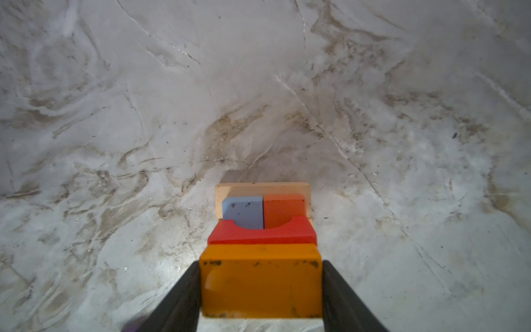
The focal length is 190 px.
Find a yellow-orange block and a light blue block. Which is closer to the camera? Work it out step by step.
Yellow-orange block: at (259, 280), depth ≈ 8.5 cm
Light blue block: at (242, 209), depth ≈ 13.0 cm
Compare the depths: 8.5 < 13.0
Closer to the camera: yellow-orange block
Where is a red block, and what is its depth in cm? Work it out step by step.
Position in the image: (296, 232)
Endpoints: (213, 230), (314, 230)
Size in the image = 314 - 213 = 101 px
Physical size ≈ 6.0 cm
Distance = focal length * physical size / size in the image = 190 * 6.0 / 101 = 11.3 cm
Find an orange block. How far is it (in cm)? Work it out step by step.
Position in the image: (283, 206)
Endpoints: (263, 211), (305, 209)
Size in the image = sqrt((305 - 263)^2 + (211 - 209)^2) = 42 px
Physical size ≈ 2.9 cm
Distance = focal length * physical size / size in the image = 190 * 2.9 / 42 = 13.1 cm
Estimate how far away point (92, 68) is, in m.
0.157
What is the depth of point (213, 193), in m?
0.160
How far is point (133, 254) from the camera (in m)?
0.166
